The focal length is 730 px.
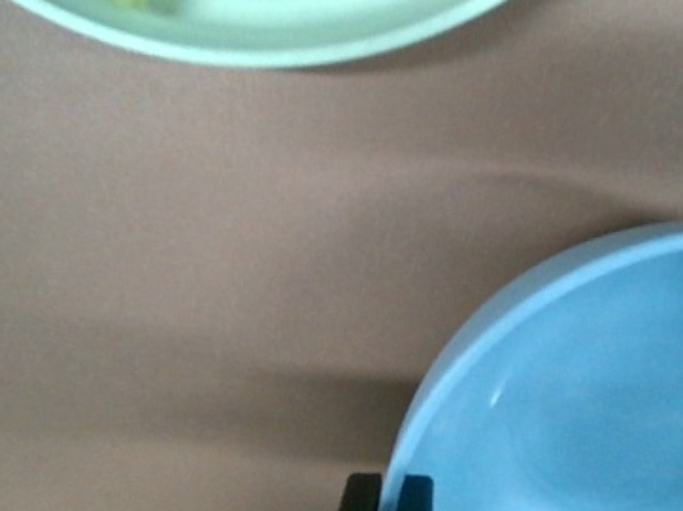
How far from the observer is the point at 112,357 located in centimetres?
21.2

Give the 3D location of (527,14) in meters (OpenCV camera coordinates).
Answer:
(0.044, -0.057, 0.168)

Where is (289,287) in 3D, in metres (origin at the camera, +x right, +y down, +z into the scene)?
(-0.013, 0.009, 0.198)

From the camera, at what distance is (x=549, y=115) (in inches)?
6.86

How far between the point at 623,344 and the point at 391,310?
61 millimetres

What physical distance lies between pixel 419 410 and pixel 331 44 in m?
0.07

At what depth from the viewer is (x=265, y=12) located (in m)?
0.17

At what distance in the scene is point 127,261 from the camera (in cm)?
20.3

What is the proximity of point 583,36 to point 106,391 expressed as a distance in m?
0.16

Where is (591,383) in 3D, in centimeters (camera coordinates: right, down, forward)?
(6.5, 3.3, 18.3)

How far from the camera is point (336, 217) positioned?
190 mm

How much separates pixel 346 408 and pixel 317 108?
0.273 ft

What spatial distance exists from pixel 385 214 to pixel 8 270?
0.10 meters

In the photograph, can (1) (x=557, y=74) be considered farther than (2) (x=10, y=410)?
No

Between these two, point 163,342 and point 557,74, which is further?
point 163,342

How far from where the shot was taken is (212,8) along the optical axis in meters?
0.17

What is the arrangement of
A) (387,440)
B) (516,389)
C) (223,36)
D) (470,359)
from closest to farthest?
1. (470,359)
2. (223,36)
3. (516,389)
4. (387,440)

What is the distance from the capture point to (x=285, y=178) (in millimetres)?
189

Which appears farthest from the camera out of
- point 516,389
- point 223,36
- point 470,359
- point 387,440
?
point 387,440

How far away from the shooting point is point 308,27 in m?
0.16

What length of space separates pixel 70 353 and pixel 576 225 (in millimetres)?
143

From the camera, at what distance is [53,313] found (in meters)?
0.21

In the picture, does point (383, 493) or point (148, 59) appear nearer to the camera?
point (383, 493)
